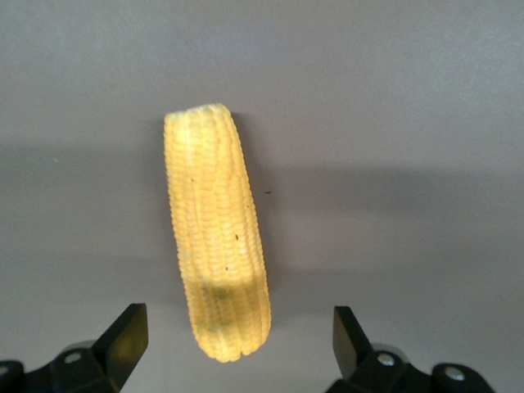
The corn at column 214, row 214 has a width of forty-seven millimetres.
The span of the corn at column 214, row 214 along its longest direction is one hundred forty-six millimetres.
Seen from the camera, the corn at column 214, row 214 lies at a depth of one hundred sixty-three millimetres.
